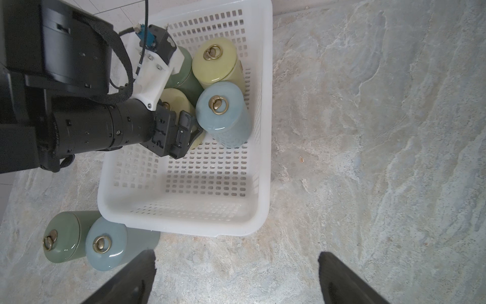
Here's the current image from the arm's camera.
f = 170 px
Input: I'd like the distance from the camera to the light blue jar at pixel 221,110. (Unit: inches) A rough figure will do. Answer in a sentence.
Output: The camera is 10 inches from the light blue jar at pixel 221,110.
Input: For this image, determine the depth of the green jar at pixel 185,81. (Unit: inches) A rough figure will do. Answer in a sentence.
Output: It's about 12 inches away.
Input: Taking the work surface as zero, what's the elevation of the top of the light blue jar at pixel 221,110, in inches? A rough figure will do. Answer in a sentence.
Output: Its top is 4 inches up.
